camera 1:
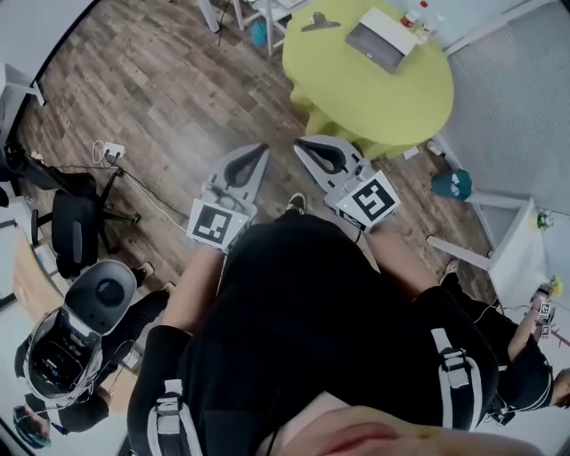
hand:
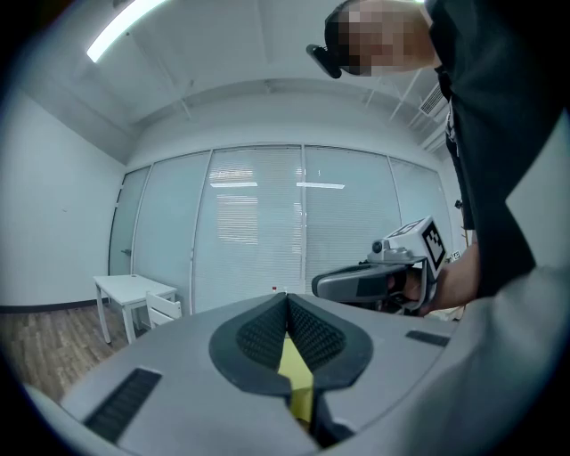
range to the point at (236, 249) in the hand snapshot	1.3m
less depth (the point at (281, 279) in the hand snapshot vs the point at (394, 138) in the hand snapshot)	The point at (281, 279) in the hand snapshot
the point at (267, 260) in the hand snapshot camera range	1.3m
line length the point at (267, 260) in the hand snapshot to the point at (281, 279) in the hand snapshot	0.2m
